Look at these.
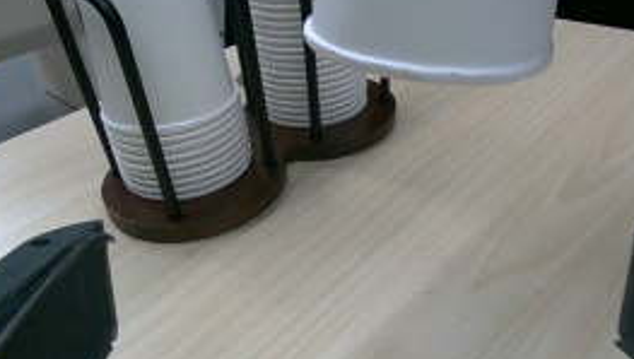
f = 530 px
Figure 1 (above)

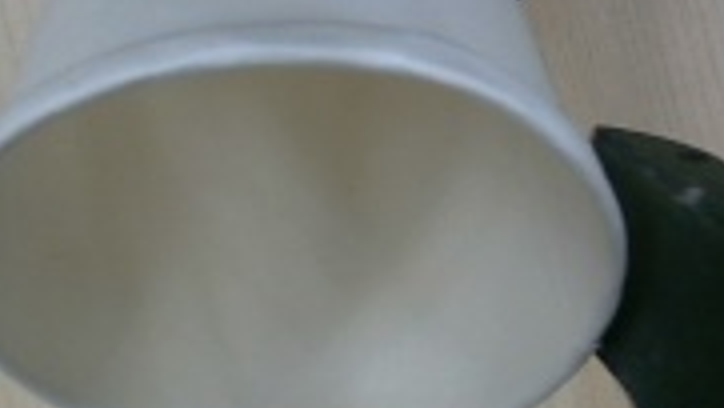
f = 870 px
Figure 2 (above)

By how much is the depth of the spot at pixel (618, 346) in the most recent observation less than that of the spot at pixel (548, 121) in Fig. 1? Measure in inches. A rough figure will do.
10 inches

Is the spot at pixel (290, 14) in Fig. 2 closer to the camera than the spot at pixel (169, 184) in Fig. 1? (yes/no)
yes

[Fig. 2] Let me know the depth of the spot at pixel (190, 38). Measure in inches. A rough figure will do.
2 inches

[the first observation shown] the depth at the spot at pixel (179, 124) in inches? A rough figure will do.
10 inches

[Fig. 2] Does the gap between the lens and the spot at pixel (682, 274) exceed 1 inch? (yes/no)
yes

